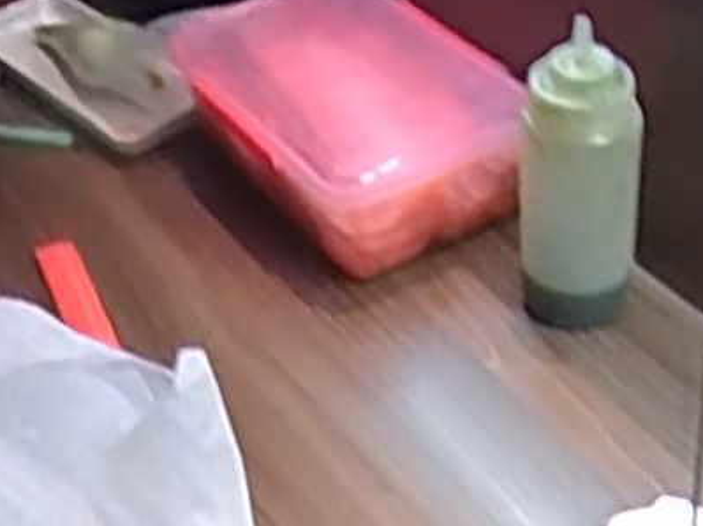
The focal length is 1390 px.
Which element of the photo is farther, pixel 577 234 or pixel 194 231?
pixel 194 231

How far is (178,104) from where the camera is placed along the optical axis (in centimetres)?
104.6

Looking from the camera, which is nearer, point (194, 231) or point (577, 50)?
point (577, 50)

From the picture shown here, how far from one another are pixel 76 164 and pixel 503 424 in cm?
41.3

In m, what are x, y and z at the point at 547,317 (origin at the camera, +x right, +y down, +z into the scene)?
(0.121, 0.034, 0.857)

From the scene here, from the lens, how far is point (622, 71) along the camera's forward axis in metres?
0.771

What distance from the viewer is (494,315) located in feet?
2.833

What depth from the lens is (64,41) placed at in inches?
44.53

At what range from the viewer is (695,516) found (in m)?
0.651

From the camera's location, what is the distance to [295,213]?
88.2cm

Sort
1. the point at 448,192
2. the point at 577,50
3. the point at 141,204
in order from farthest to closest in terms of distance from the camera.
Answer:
the point at 141,204 → the point at 448,192 → the point at 577,50

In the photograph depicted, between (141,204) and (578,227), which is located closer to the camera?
(578,227)

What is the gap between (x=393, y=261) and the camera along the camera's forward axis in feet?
2.944

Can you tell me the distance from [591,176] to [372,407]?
0.594 feet

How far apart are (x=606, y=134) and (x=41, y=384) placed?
0.357 meters

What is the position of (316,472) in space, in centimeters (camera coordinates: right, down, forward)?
(-1.9, 11.4, 75.4)

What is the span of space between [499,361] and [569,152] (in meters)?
0.133

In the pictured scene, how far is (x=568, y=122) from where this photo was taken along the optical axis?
2.533 ft

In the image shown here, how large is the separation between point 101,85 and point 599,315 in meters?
0.461

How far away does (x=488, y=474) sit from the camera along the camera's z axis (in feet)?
2.470

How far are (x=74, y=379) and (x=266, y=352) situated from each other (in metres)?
0.293

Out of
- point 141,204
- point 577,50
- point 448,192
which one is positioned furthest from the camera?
point 141,204

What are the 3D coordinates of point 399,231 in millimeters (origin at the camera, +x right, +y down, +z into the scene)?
(30, -20, 884)
